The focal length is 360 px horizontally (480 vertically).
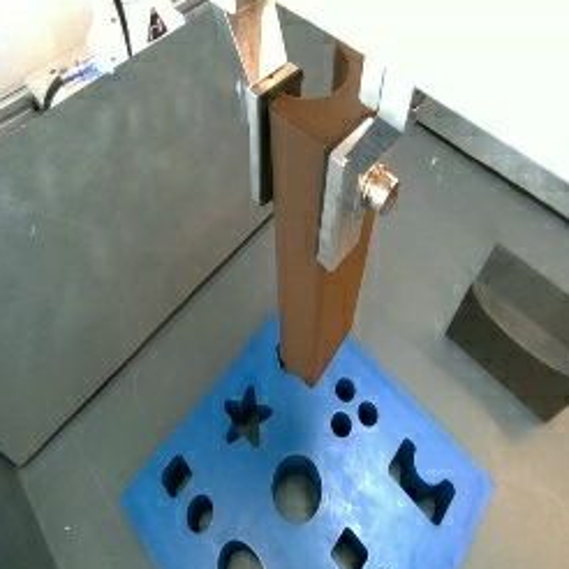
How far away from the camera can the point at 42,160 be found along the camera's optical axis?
1.080 feet

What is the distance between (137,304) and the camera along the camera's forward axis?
409 millimetres

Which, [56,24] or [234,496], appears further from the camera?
[56,24]

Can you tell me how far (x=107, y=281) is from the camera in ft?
1.272

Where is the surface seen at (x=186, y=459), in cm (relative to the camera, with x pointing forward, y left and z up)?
(31.7, 8.7, -11.6)

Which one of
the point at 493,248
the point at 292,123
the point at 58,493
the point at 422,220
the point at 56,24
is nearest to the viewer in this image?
the point at 292,123

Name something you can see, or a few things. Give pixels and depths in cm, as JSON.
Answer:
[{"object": "blue board", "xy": [454, 486], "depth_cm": 30.6}, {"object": "tall orange-brown bar", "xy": [311, 257], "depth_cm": 16.1}]

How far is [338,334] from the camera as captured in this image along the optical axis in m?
0.229

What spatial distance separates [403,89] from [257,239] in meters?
0.409

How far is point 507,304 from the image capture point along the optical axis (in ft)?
1.436

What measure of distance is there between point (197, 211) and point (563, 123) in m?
0.410

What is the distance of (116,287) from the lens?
1.293ft

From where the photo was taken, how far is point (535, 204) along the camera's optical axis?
1.693ft

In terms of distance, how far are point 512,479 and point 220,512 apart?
11.09 inches

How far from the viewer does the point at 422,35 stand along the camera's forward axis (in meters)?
0.073

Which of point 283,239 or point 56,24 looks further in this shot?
point 56,24

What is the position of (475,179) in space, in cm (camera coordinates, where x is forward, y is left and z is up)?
(53.9, -28.4, 11.7)

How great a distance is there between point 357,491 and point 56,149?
1.173 ft
